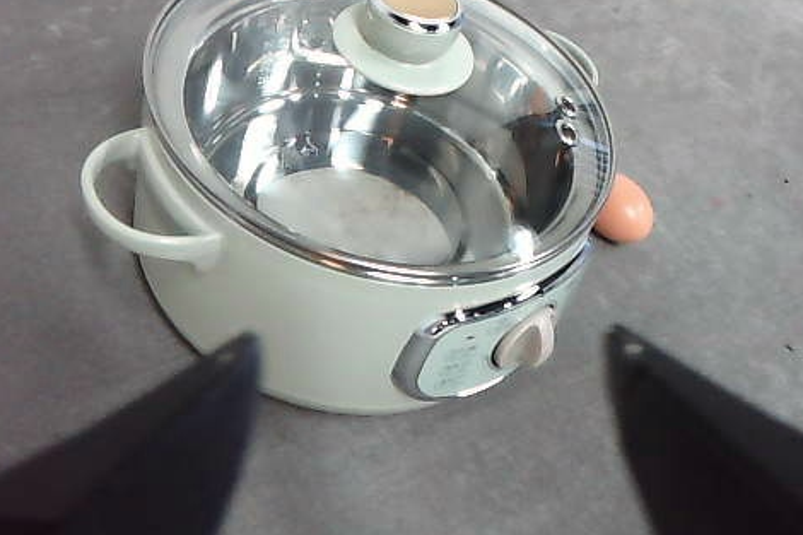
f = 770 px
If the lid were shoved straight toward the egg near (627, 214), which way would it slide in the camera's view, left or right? Right
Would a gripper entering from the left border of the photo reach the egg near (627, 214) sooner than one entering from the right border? No
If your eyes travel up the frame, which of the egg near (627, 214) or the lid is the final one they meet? The lid
